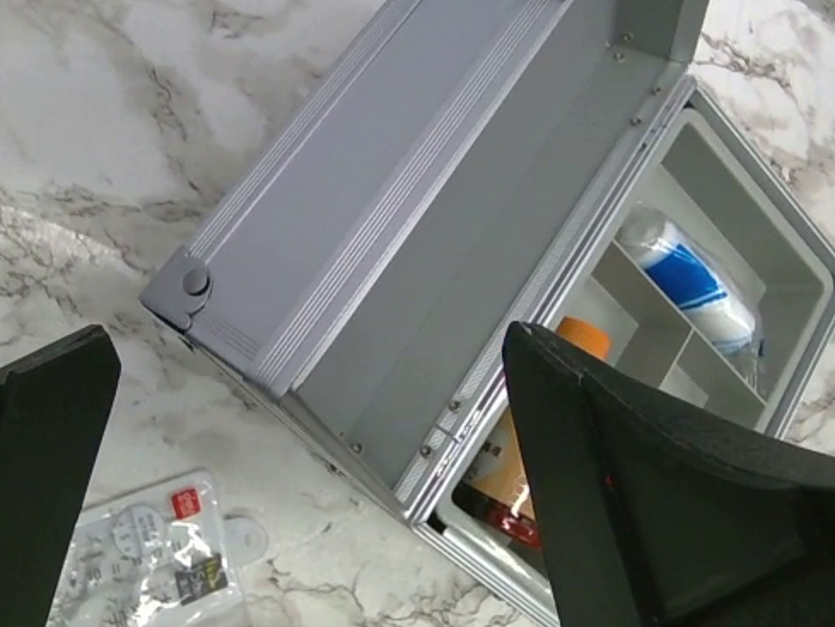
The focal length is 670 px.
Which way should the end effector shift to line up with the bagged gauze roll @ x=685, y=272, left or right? Right, judging by the image.
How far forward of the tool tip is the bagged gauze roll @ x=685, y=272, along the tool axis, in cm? I'd say 12.0 cm.
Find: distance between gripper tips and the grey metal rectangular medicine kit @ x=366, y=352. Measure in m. I'd put it at 0.113 m.
